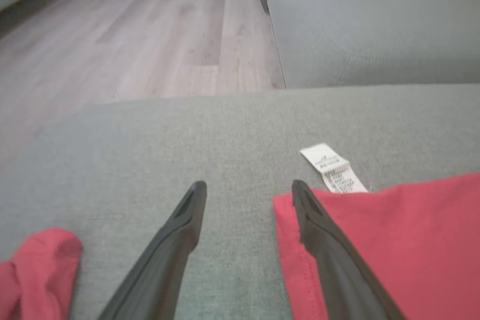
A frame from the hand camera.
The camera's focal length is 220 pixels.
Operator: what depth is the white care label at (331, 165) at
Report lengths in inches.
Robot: about 7.5 in
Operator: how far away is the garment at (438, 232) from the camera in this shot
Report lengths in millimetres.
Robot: about 148 mm
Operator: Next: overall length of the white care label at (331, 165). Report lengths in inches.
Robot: about 2.1 in
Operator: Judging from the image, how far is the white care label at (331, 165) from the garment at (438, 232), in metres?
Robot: about 0.088 m
